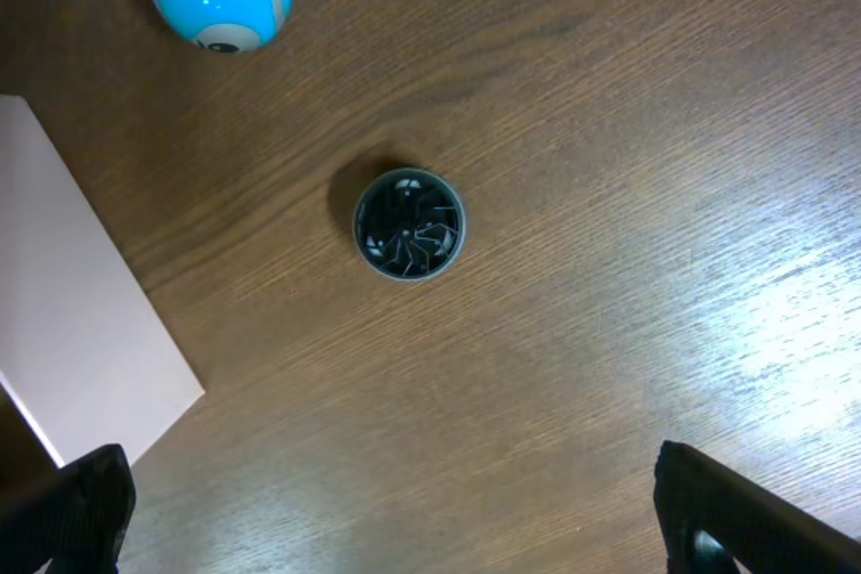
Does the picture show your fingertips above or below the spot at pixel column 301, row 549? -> The fingertips appear above the spot at pixel column 301, row 549 in the picture.
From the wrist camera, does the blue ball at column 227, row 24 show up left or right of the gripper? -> Pretty sure it's left.
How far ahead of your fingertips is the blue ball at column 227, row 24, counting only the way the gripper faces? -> Approx. 0.155m.
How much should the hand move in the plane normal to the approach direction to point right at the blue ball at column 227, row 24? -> You'd move 0.061m to the left and 0.080m up.
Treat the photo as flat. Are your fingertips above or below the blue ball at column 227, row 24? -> The fingertips appear below the blue ball at column 227, row 24 in the photo.
